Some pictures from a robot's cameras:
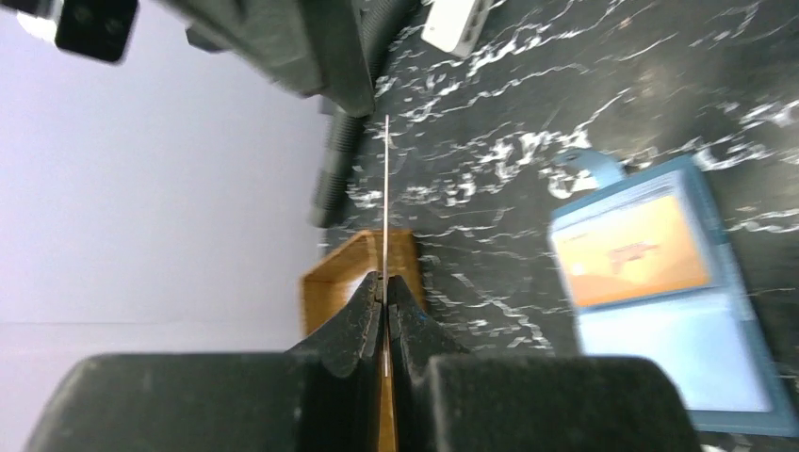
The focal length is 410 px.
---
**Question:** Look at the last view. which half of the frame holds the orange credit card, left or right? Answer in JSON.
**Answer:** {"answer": "right"}

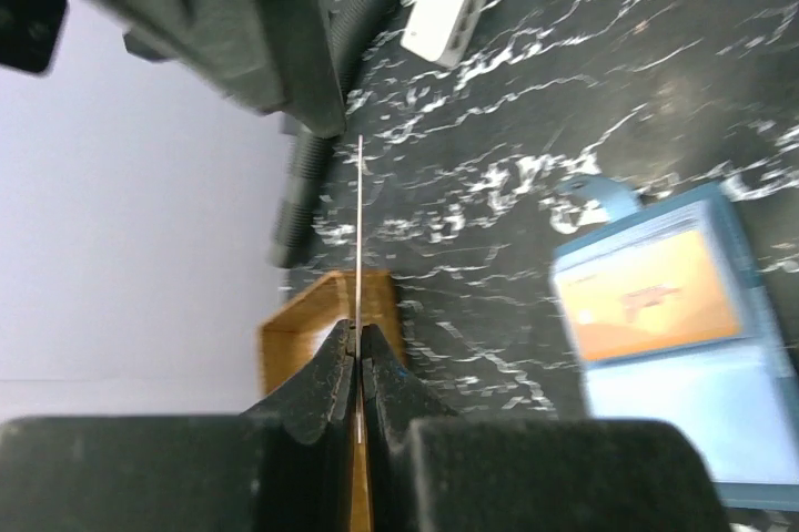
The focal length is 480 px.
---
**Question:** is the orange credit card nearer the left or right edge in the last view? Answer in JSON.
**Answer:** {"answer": "right"}

